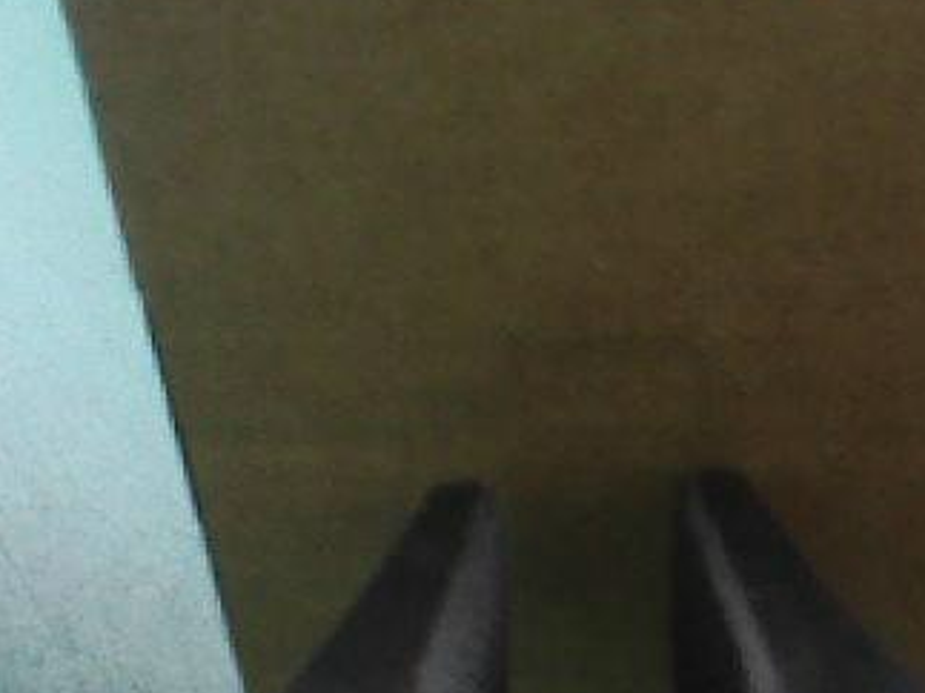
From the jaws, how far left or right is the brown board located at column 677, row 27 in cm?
Right by 0.7 cm

